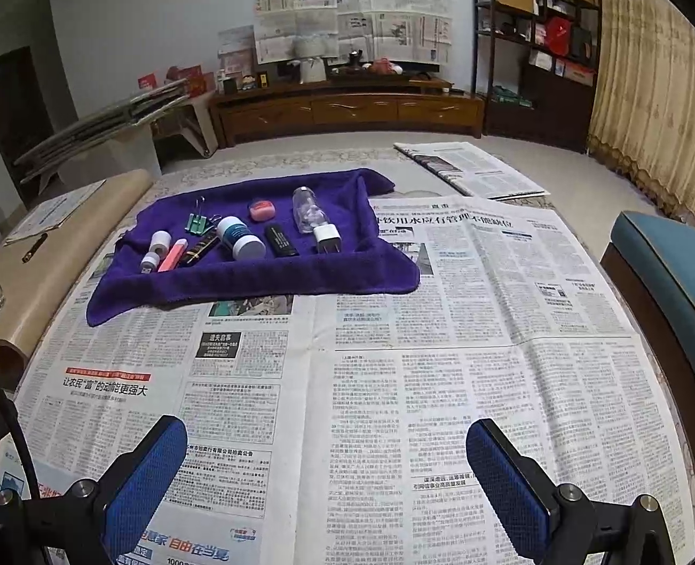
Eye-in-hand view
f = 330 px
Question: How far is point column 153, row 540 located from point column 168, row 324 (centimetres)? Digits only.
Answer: 22.2

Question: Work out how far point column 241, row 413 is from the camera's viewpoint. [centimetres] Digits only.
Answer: 23.9

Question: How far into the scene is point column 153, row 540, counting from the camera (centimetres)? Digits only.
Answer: 15.3

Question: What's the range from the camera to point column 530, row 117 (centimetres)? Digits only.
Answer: 201.6

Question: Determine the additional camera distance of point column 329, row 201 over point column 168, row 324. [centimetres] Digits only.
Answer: 15.6

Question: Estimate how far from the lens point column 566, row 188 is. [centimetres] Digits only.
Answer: 156.5

